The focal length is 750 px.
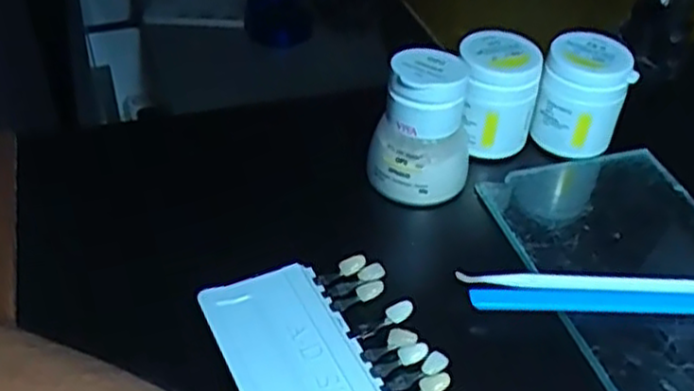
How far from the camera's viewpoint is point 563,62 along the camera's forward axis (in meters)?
0.374

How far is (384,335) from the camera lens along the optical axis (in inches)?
11.86

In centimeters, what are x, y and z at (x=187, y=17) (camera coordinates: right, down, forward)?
(-18.1, -20.2, 85.9)

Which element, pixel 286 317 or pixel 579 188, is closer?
pixel 286 317

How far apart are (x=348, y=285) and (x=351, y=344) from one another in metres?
0.030

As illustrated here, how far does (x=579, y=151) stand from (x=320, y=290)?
159 millimetres

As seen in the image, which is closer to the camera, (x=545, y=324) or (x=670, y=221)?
(x=545, y=324)

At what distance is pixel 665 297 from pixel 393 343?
0.119 m

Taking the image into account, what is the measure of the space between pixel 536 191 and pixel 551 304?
99 mm

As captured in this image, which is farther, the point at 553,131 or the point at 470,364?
the point at 553,131

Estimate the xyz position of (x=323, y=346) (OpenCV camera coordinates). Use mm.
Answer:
(-9, 59, 293)

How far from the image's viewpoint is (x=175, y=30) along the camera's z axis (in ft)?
2.894

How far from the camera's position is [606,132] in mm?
387

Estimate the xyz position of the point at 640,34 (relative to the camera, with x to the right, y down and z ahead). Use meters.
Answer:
(0.176, -0.096, 0.450)

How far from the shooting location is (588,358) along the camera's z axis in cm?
29.6

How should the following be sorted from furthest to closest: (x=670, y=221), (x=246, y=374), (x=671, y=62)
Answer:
(x=671, y=62)
(x=670, y=221)
(x=246, y=374)

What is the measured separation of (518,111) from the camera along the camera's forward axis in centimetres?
37.8

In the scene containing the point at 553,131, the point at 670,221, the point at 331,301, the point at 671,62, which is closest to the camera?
the point at 331,301

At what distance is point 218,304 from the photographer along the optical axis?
0.307m

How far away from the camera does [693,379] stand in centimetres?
29.3

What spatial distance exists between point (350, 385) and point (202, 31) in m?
0.653

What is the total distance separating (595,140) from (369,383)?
7.30 inches

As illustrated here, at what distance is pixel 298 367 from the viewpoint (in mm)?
286
